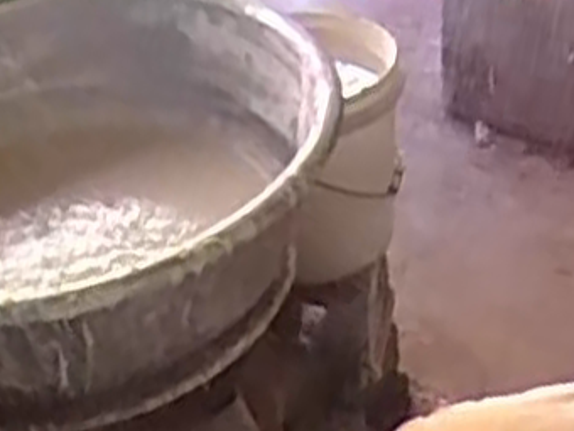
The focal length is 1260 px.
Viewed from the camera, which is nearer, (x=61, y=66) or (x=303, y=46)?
(x=303, y=46)

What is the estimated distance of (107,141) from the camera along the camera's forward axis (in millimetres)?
1486

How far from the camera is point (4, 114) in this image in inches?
58.32

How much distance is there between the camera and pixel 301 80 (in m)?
1.289

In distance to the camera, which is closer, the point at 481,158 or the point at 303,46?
the point at 303,46

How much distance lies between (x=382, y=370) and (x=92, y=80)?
57.4 cm

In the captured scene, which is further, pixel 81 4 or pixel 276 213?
pixel 81 4

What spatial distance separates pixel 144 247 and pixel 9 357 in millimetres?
280

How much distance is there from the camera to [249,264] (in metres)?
1.089

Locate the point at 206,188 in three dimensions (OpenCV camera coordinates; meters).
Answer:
(-0.092, -0.031, 1.444)

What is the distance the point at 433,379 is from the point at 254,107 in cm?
64.6

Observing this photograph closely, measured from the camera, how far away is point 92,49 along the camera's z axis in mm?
1463

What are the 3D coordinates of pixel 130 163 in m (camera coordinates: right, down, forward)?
(-0.184, -0.062, 1.487)

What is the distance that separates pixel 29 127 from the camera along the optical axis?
1.494 m

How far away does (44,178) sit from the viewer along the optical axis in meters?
1.514

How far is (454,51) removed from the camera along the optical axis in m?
2.475

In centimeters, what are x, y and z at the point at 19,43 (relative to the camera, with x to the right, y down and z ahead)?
(-31.0, -19.9, 146.0)

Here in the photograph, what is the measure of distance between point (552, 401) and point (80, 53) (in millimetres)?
900

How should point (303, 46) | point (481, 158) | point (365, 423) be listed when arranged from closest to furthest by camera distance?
1. point (303, 46)
2. point (365, 423)
3. point (481, 158)

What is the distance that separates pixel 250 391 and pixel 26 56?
0.480 metres

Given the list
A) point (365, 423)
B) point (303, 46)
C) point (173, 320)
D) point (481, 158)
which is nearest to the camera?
point (173, 320)

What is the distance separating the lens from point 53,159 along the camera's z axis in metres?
1.506

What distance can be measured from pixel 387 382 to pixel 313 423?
139 mm
